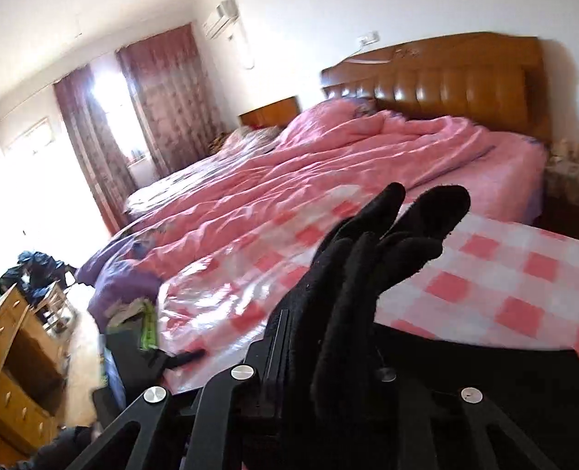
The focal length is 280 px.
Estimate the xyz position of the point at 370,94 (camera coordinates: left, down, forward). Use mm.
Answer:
(-567, -1033, 1830)

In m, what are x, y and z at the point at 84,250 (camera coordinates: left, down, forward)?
(2.929, 0.167, 3.248)

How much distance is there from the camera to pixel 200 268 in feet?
2.093

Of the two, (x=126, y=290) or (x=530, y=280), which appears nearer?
(x=530, y=280)

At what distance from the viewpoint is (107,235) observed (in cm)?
345.9

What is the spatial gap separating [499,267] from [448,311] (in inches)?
4.74

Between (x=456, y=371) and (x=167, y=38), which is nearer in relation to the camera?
(x=456, y=371)

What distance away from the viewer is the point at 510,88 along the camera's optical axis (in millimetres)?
982

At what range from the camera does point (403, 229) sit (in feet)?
0.410

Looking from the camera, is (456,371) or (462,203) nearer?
(462,203)

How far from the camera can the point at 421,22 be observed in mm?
1290

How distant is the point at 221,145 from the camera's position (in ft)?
13.341

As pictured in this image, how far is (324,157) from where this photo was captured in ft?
4.151

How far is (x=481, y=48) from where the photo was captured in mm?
1026

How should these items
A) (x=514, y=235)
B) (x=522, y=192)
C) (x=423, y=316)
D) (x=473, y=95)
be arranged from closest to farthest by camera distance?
(x=423, y=316), (x=514, y=235), (x=522, y=192), (x=473, y=95)

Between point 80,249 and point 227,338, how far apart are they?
4001 millimetres

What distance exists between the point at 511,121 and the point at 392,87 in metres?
0.845

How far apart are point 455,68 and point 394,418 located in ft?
5.870

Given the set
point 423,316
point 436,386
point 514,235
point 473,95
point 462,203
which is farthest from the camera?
point 473,95

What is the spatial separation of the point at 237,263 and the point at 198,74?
4.353 metres

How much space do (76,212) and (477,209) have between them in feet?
14.275

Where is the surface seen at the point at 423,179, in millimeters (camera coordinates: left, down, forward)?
(-460, -197, 892)

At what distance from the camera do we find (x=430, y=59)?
1.327 metres
